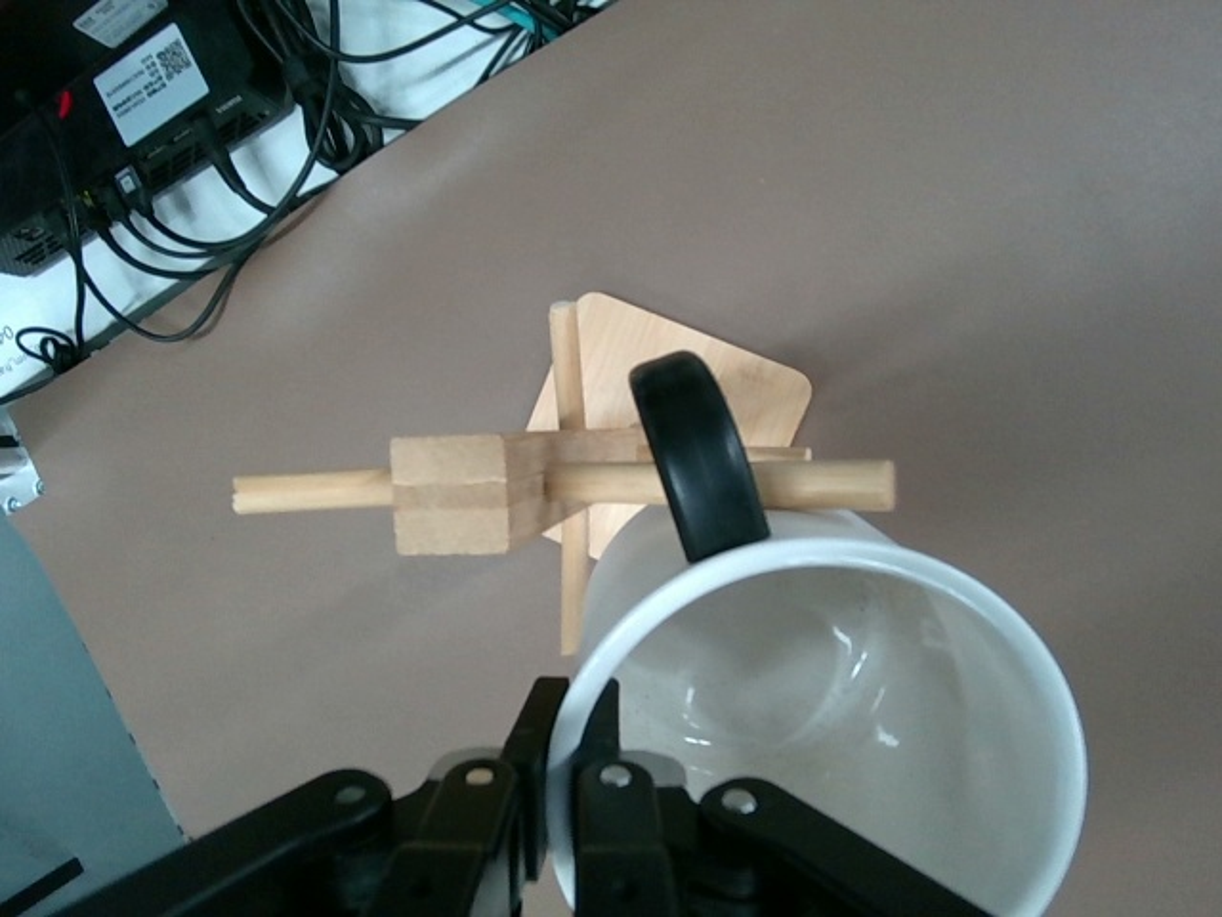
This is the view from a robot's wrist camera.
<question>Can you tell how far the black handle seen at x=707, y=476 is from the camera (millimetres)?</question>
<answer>~130 millimetres</answer>
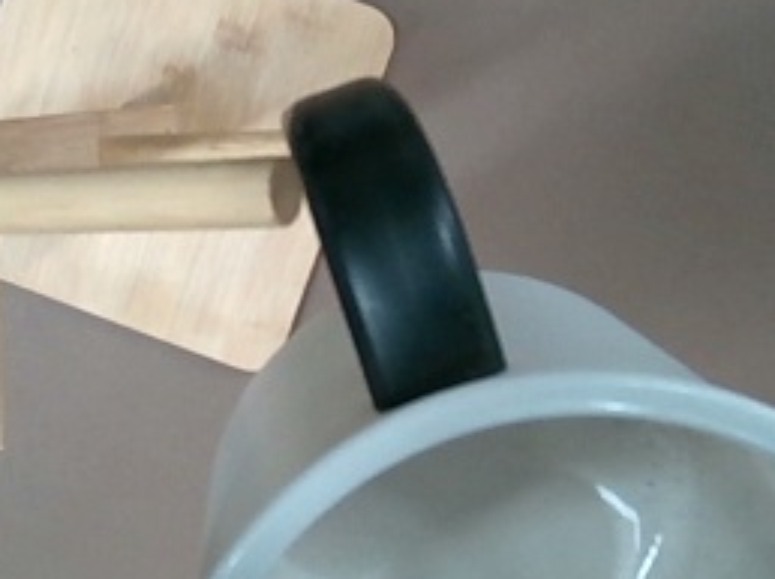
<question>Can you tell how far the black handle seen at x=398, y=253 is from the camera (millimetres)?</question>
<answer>~130 millimetres</answer>
